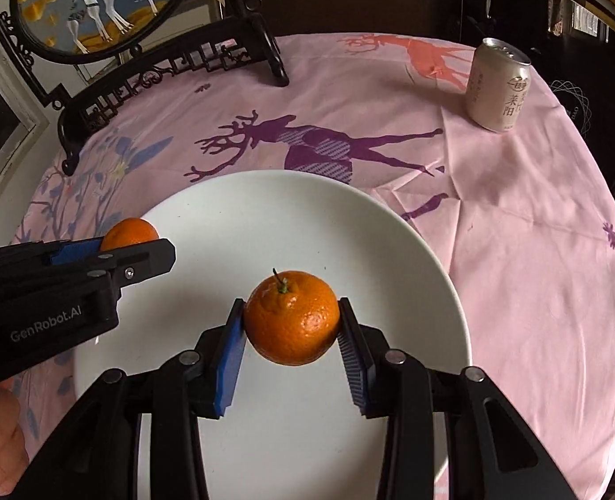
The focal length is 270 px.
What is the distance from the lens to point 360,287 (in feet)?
0.530

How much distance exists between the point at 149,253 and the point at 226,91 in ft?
0.927

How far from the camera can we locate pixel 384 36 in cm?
33.8

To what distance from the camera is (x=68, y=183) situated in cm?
29.8

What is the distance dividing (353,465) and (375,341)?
9.5 centimetres

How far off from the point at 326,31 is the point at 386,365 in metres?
1.036

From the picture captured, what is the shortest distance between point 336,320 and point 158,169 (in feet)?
0.798

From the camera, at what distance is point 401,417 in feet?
0.175

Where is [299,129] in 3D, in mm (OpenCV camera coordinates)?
(-7, -115, 243)

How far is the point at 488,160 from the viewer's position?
0.648 feet

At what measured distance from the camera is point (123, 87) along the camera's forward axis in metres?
0.293

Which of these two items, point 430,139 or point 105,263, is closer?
point 105,263

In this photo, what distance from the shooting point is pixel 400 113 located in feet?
0.780

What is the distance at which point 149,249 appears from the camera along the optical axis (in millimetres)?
118

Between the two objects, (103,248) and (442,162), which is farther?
(442,162)

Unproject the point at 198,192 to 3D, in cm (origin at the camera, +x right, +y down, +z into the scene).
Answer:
(-7.8, -4.1, 18.2)

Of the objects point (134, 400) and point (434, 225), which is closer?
point (134, 400)

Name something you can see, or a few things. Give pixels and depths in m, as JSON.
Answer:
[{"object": "stem", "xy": [283, 287], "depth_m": 0.110}, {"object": "pale drink can", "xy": [497, 85], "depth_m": 0.172}]
